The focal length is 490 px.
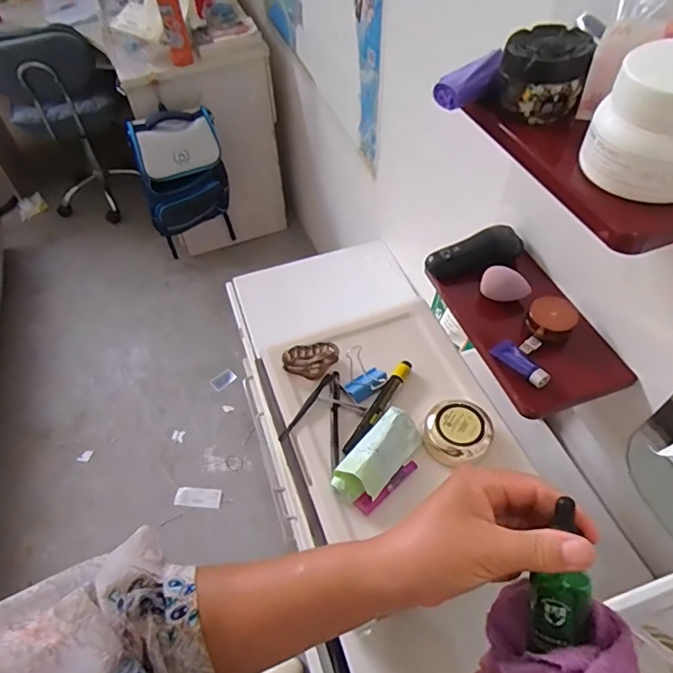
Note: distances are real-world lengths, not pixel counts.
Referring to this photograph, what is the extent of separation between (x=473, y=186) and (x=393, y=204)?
0.19 m

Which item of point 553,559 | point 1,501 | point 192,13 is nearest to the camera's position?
point 553,559

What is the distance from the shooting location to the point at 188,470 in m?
1.53

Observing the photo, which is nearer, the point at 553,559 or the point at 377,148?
the point at 553,559

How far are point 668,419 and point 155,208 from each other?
163.8 cm

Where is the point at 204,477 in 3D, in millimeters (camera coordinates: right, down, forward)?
(-418, 445, 1517)

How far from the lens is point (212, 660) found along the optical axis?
0.31 m

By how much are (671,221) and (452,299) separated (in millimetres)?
309

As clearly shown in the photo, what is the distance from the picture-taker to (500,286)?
0.61m

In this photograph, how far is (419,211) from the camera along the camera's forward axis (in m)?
1.26

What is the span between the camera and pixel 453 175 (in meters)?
1.21

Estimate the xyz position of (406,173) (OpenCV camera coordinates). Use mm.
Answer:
(165, -389, 1216)

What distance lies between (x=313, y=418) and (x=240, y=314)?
2.178 feet

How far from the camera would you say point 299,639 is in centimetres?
31.5

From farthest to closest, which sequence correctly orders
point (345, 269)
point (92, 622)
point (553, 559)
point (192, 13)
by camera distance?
point (192, 13) → point (345, 269) → point (92, 622) → point (553, 559)

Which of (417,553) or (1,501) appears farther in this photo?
(1,501)

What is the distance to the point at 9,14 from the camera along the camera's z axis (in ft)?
5.88

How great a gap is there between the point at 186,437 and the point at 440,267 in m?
1.23

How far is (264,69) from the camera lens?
68.38 inches

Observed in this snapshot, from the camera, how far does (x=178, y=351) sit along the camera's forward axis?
6.167 ft

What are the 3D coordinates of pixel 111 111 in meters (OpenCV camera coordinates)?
(-0.951, -0.944, 2.078)

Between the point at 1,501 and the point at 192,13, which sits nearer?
the point at 1,501

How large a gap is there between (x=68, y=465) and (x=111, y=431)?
0.17 m
